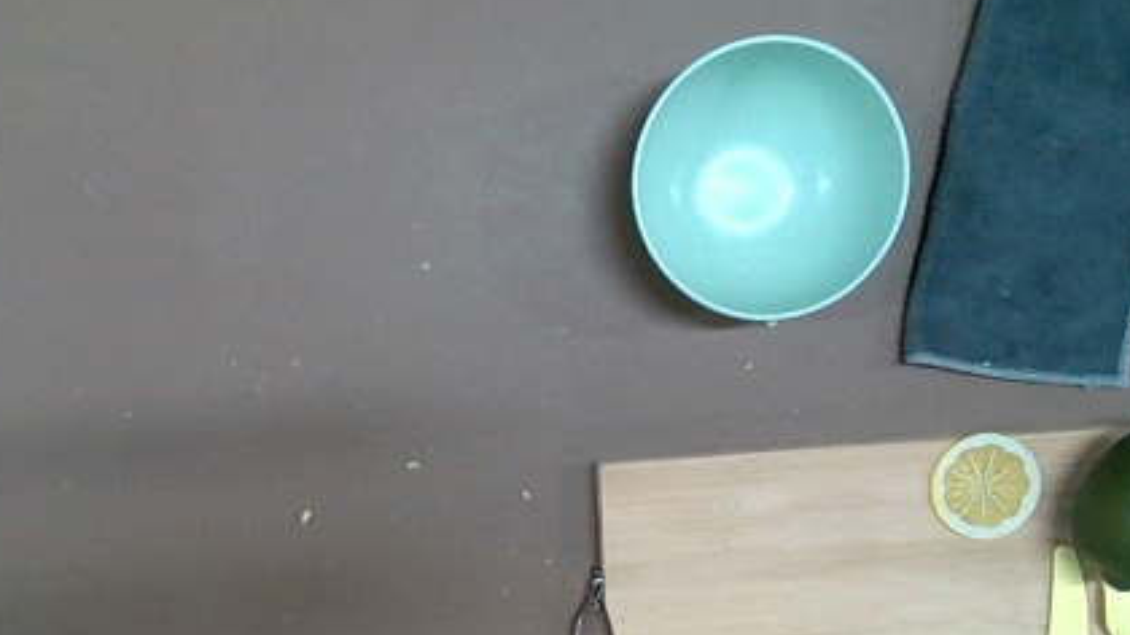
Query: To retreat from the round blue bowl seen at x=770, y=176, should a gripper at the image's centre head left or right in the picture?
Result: left
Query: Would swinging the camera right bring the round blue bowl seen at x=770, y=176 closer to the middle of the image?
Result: yes
